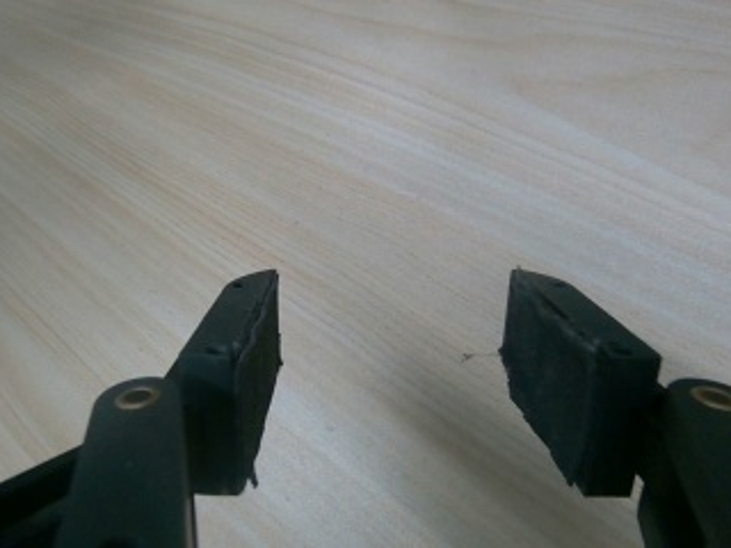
As for the point at <119, 373> and the point at <179, 81>, the farther away is the point at <179, 81>.
From the lens, the point at <462, 359> is about 14.3 cm away.
The distance from the camera to the point at <199, 69> minus the distance to the point at <357, 279> comes out to 5.6 cm.
The distance from the camera to the point at <158, 268> is 18.4 cm.
In this image, the depth of the point at <181, 329> is roughly 17.1 cm.
